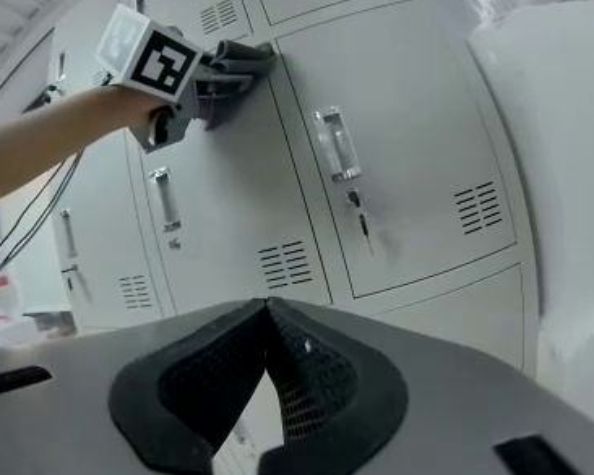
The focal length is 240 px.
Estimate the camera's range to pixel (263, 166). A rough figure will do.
Close to 34 cm.
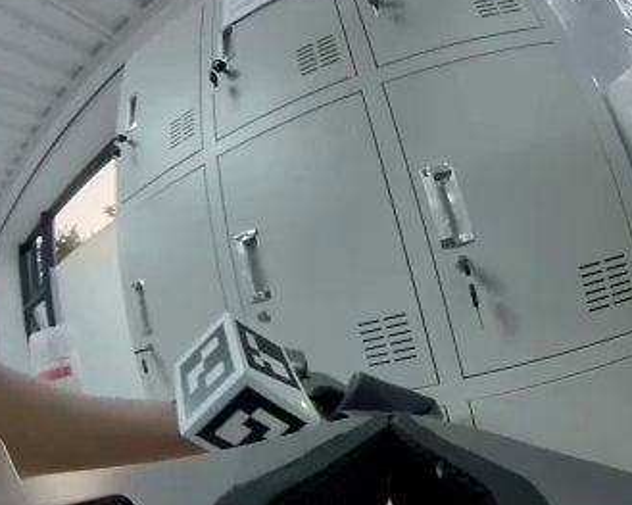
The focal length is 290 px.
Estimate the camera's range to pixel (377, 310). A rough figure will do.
Close to 36 cm.
